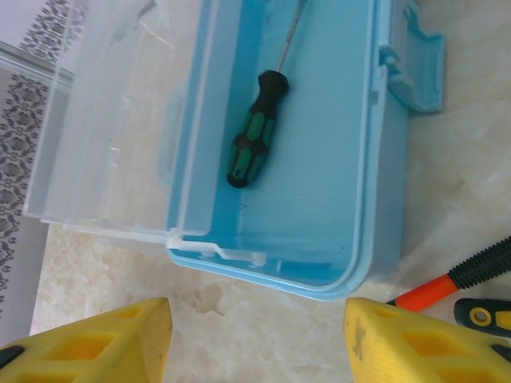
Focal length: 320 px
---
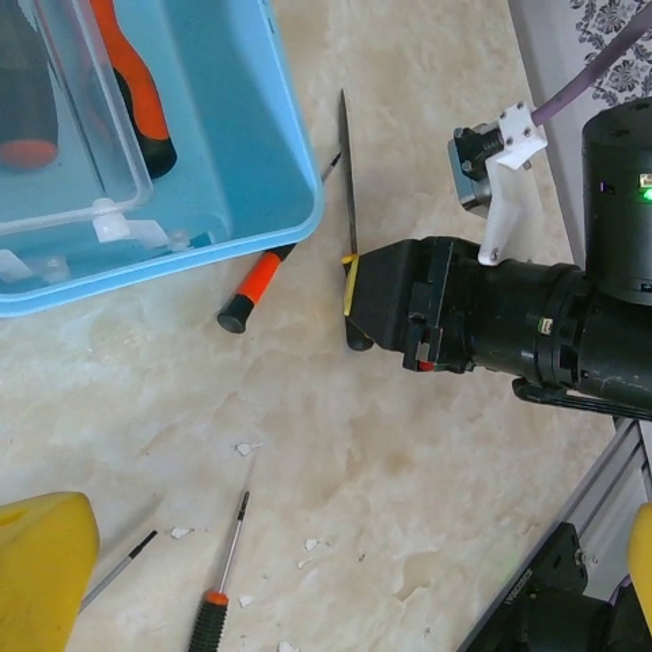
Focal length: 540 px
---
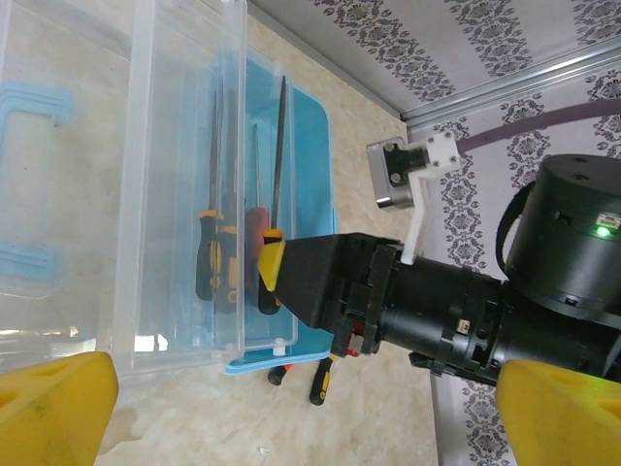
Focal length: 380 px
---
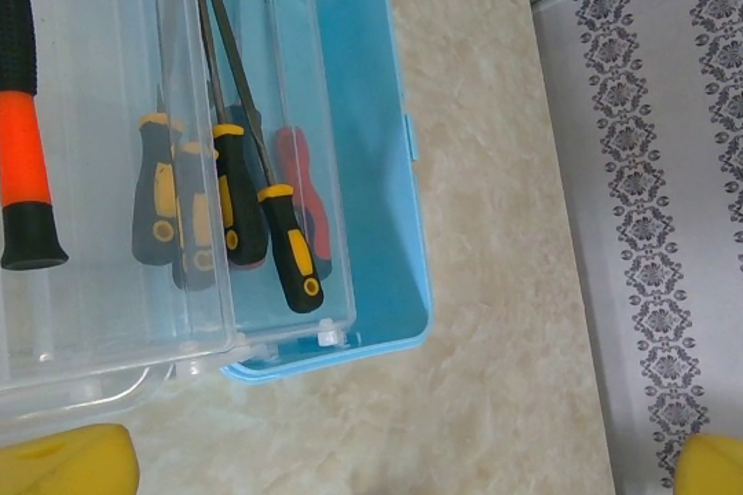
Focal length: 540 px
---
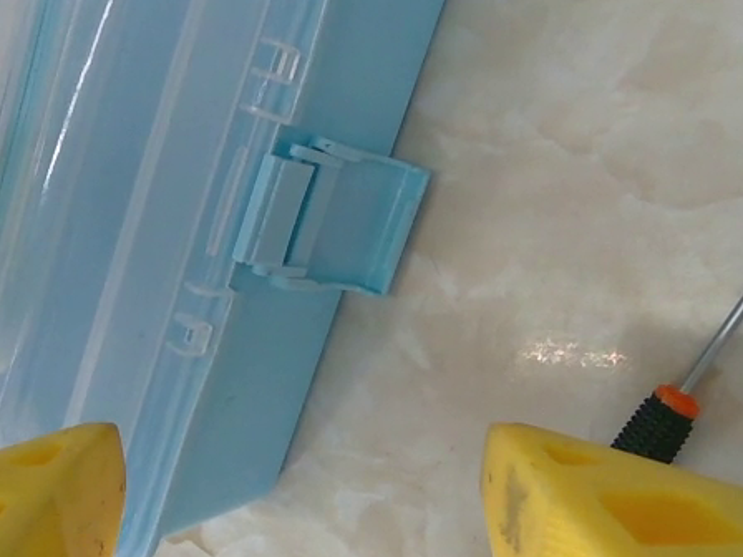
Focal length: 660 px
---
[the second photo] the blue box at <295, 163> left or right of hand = left
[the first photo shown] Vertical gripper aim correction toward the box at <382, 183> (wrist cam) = up
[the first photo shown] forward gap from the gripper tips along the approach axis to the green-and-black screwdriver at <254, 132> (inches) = 7.2
